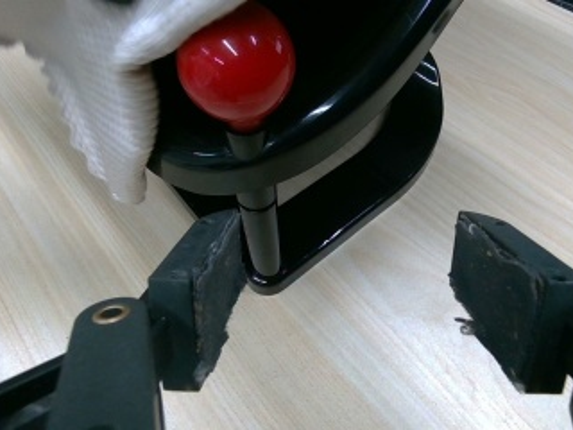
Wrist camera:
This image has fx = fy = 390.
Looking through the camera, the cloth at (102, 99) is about 5.2 in away.
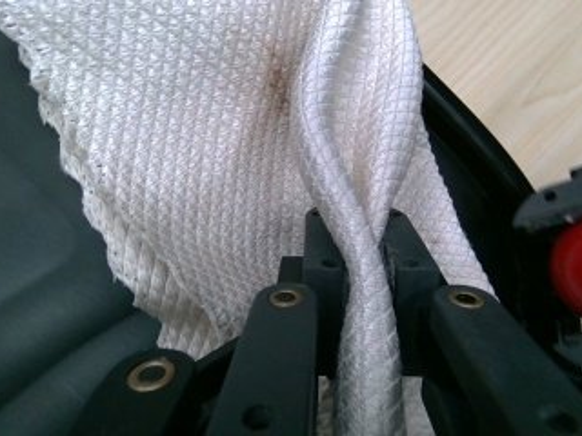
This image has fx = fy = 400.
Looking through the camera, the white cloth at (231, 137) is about 5.3 in away.
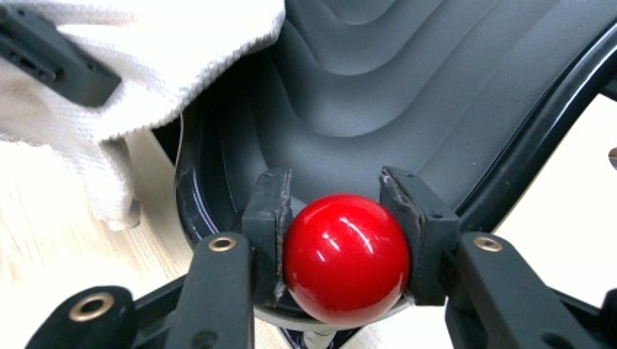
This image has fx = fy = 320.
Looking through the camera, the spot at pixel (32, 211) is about 9.3 in away.
